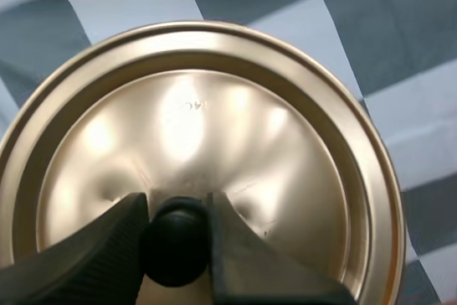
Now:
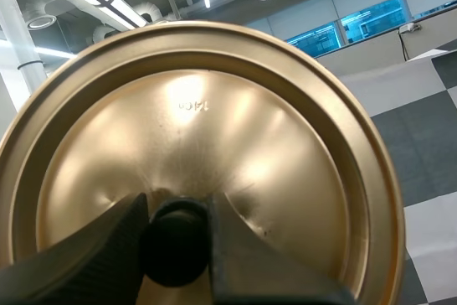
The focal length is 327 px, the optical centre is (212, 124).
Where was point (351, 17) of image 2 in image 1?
out of view
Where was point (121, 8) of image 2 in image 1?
out of view
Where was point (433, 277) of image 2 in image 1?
[406, 165]
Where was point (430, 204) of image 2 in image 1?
[409, 84]
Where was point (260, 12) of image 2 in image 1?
out of view
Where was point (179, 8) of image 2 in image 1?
out of view
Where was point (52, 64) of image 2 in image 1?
out of view
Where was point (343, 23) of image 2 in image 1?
out of view
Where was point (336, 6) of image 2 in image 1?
out of view
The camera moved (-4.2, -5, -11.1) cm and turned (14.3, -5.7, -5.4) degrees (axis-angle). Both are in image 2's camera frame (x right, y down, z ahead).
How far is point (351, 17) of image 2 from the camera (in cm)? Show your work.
Same point in image 1: out of view, so can't triangulate
Depth ≈ 509.5 cm
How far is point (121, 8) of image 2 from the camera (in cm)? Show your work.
Same point in image 1: out of view, so can't triangulate
Depth ≈ 322.7 cm
